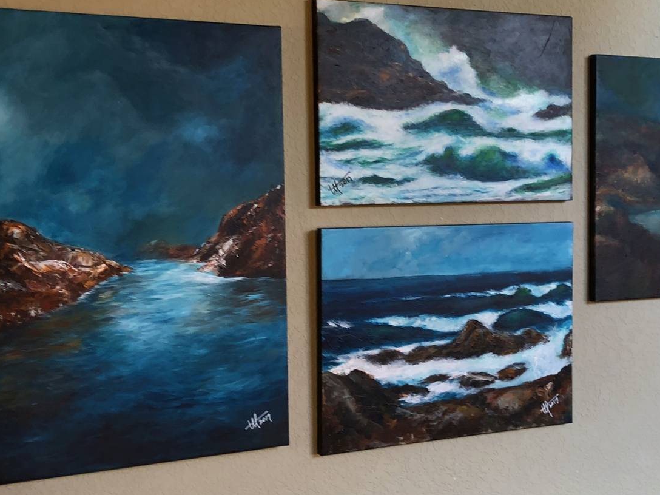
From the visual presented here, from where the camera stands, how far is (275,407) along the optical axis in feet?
5.40

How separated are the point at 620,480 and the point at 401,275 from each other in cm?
77

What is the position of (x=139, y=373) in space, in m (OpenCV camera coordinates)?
(-0.34, 0.23, 1.55)

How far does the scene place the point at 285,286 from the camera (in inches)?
64.9

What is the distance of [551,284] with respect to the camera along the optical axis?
1.85 m

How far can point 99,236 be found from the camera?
152 centimetres

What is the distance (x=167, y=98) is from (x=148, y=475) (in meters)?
0.69

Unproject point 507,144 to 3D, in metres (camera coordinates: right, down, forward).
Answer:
(0.38, -0.22, 1.80)

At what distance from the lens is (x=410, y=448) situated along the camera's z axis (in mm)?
1761

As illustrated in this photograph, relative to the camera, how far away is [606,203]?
6.22ft

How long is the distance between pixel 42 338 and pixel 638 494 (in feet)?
4.55

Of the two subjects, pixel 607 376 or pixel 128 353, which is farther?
pixel 607 376

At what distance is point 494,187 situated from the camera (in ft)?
5.88

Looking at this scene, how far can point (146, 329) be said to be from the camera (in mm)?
1554

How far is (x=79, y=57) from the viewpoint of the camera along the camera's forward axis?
150 cm

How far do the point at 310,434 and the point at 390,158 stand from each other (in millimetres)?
576

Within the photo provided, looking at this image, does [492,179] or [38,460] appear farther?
[492,179]

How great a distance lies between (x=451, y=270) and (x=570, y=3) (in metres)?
0.67

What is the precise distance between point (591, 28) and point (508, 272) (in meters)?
0.59

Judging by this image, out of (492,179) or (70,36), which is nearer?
(70,36)

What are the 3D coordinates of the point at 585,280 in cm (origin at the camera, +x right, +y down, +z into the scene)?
(58, 8, 190)
